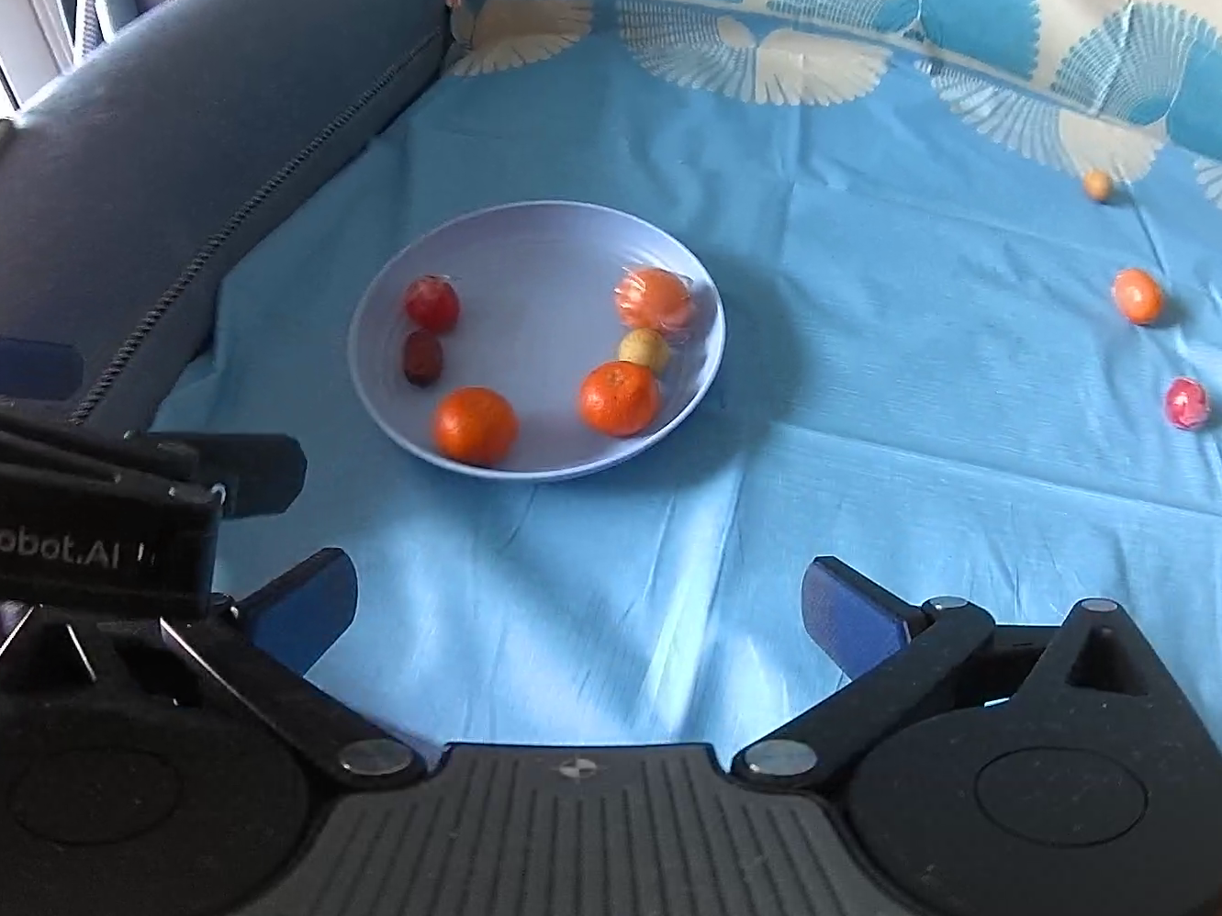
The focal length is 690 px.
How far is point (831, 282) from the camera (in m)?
0.399
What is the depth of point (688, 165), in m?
0.480
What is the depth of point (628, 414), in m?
0.321
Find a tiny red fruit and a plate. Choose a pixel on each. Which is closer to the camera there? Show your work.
Tiny red fruit: pixel (420, 348), depth ~ 35.9 cm
Plate: pixel (538, 269), depth ~ 40.6 cm
Depths: 35.9 < 40.6
Answer: tiny red fruit
